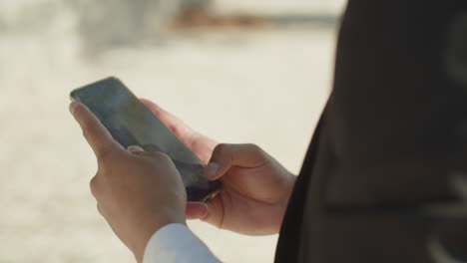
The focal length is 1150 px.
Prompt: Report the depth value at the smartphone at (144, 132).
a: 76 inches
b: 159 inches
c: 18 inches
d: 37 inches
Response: d: 37 inches

